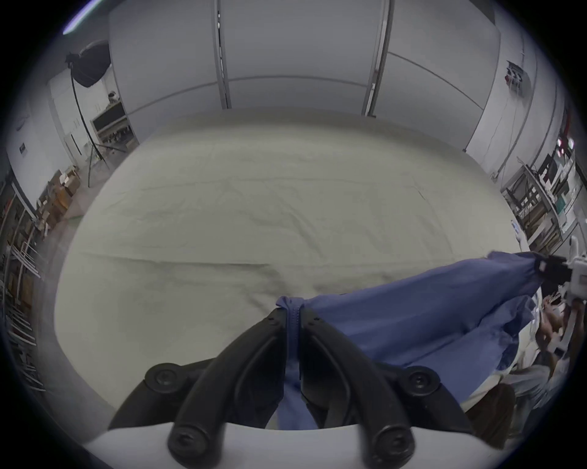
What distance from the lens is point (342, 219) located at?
31.4cm

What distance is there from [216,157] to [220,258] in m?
0.30

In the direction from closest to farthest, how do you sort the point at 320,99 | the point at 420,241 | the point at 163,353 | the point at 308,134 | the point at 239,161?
the point at 163,353 < the point at 420,241 < the point at 239,161 < the point at 308,134 < the point at 320,99

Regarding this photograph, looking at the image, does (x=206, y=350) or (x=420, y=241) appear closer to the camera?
(x=206, y=350)

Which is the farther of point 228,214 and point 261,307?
point 228,214

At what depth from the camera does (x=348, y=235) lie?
29.6 cm

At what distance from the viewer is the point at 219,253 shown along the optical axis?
0.27 metres

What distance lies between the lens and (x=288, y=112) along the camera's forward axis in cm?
64.2

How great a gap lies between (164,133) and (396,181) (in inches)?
36.92

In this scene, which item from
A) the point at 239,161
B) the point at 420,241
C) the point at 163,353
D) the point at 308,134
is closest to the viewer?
the point at 163,353

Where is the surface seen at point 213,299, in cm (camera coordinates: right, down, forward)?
(-11.9, 9.5, 22.9)

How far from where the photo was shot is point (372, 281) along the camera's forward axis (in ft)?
0.83

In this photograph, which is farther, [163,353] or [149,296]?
[149,296]

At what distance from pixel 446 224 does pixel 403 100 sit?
1.17 metres

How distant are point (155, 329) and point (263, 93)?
1.32 metres

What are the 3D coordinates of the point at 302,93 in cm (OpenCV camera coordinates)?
(5.9, -95.5, 91.6)

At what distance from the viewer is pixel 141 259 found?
247 millimetres

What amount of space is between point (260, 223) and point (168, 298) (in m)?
0.20

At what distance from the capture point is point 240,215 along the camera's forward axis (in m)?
0.31

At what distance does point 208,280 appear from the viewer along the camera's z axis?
0.24 meters

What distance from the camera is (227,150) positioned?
1.424 feet

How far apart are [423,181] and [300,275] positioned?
0.47 meters

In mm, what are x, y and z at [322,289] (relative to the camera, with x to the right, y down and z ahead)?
(43, 81, 245)
